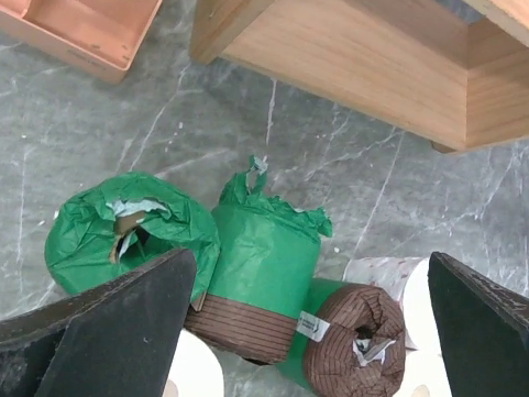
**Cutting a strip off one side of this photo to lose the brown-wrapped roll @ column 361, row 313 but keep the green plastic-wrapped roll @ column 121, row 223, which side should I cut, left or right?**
Right.

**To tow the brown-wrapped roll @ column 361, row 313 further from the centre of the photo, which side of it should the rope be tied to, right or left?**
Right.

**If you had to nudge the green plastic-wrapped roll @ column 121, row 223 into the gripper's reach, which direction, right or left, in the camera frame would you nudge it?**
Right.

